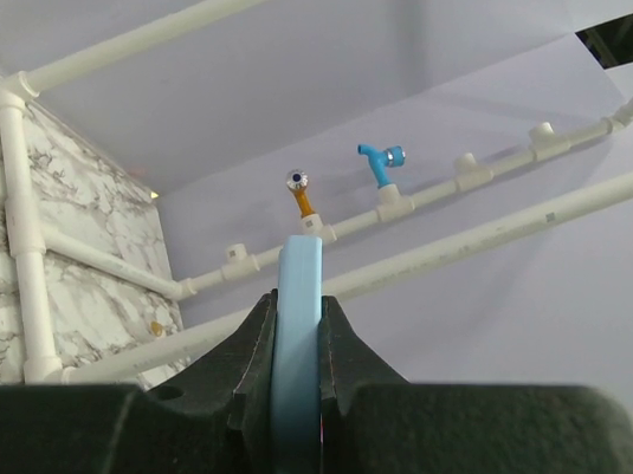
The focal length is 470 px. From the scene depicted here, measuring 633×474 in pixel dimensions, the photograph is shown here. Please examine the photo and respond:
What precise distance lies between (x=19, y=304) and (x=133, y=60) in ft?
1.218

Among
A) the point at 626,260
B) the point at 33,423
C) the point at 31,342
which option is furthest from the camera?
the point at 626,260

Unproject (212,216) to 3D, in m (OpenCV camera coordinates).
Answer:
(-0.216, -0.041, 0.965)

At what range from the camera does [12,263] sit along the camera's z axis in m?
0.499

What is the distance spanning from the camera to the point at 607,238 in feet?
2.576

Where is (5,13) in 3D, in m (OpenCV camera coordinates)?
(-0.365, -0.262, 0.549)

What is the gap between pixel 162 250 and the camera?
0.908 meters

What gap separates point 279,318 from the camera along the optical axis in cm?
11.8

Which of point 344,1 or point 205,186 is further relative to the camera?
point 205,186

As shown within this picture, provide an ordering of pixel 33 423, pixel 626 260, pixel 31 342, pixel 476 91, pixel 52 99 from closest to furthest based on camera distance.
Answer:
pixel 33 423, pixel 31 342, pixel 52 99, pixel 626 260, pixel 476 91

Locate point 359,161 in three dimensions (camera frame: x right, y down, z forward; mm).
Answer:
(85, -151, 933)

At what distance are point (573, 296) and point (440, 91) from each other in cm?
47.0

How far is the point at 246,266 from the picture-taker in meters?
0.831

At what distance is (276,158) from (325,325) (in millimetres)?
889

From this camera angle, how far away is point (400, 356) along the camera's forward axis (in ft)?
2.625

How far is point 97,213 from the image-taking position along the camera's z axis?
0.718 m

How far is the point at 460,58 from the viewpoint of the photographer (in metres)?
0.896

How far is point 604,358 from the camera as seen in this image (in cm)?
73.1

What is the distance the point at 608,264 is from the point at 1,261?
34.41 inches

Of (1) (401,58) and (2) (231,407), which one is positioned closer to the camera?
(2) (231,407)

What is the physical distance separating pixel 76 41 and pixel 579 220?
831 millimetres

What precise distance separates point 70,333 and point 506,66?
0.907 metres

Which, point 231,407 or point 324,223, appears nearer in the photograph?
point 231,407
